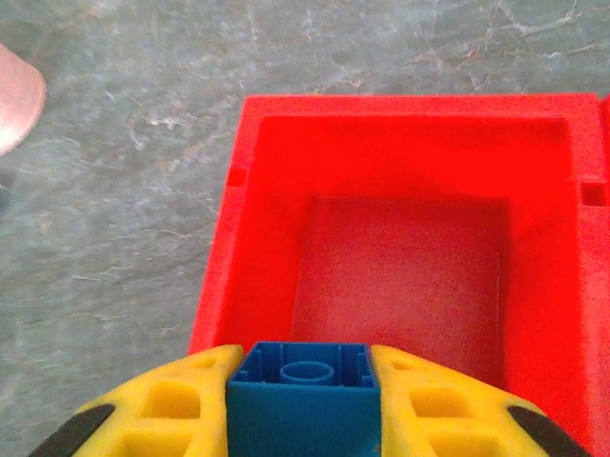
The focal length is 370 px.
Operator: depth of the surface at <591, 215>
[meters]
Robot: 0.104
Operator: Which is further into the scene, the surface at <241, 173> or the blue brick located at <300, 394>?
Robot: surface at <241, 173>
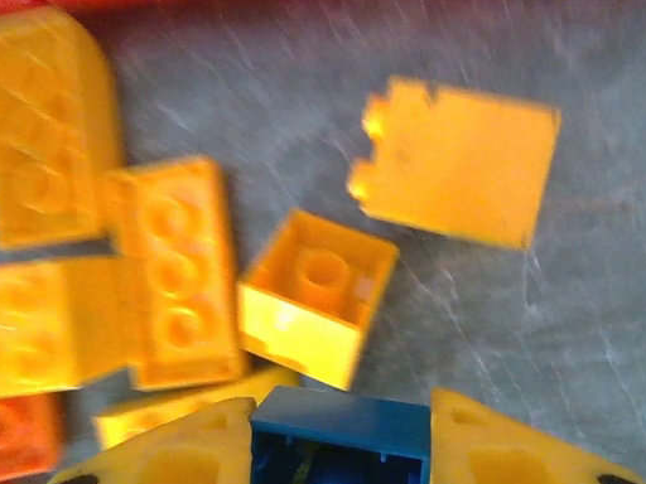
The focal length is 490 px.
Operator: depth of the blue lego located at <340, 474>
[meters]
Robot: 0.078
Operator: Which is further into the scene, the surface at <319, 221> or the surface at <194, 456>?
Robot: surface at <319, 221>
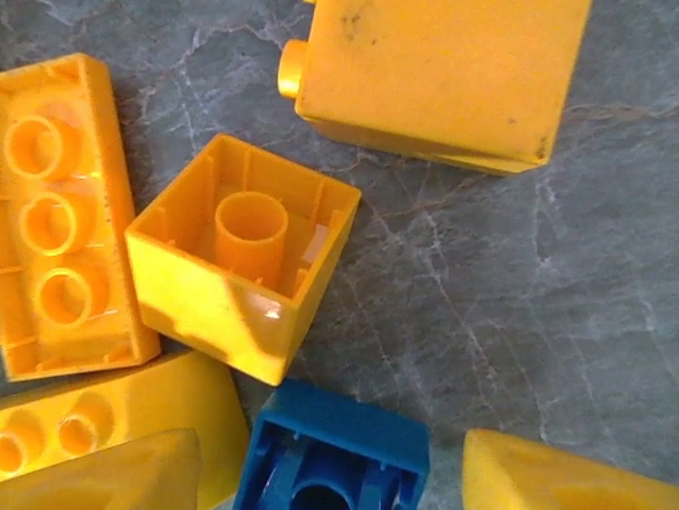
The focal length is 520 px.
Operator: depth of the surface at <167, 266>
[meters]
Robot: 0.087
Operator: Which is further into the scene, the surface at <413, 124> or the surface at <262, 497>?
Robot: surface at <262, 497>
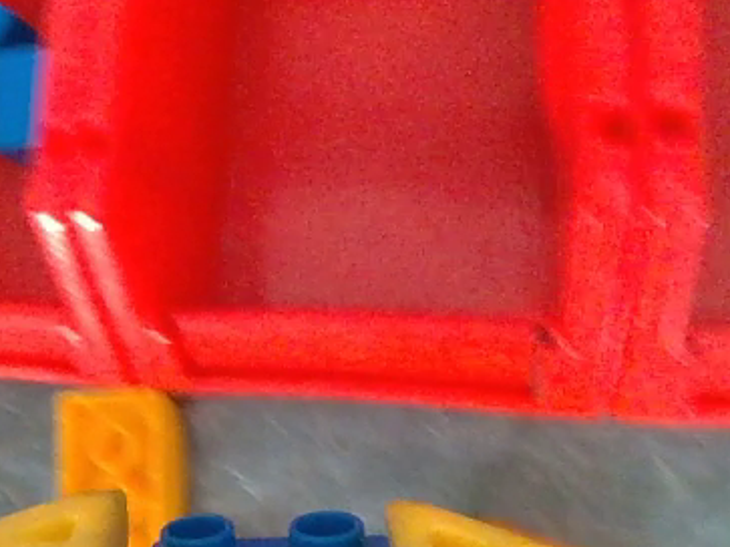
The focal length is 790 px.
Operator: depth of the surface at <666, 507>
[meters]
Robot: 0.220
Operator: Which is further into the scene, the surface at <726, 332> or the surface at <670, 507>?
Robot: surface at <670, 507>
